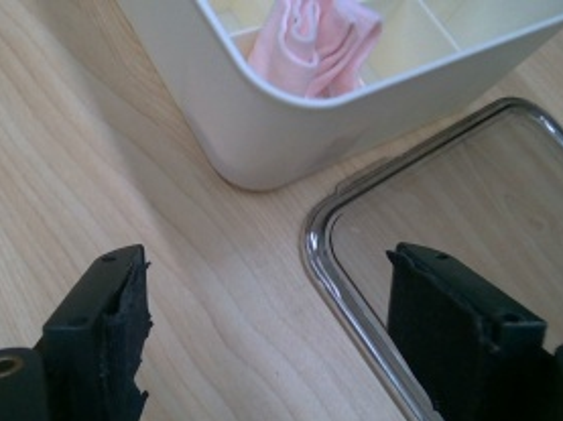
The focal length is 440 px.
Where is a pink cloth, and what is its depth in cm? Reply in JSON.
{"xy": [314, 68], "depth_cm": 16.5}
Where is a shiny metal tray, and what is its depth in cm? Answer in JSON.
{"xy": [496, 196], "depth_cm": 24.9}
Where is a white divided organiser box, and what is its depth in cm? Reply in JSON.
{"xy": [271, 135], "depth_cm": 16.2}
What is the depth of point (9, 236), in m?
0.186
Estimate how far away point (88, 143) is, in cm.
20.9
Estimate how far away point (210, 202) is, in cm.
21.1
